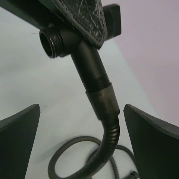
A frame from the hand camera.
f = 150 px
Should the hand be moved left or right to match up with the hose @ column 110, row 136? Return JSON. Answer: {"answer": "right"}
Compute the distance between the fingertips and the black elbow fitting @ column 90, row 67. Report lengths in millimetres. Return JSON. Answer: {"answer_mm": 58}
So how far away from us is the hose @ column 110, row 136 in this picture? Report lengths in millimetres. Return JSON. Answer: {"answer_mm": 113}
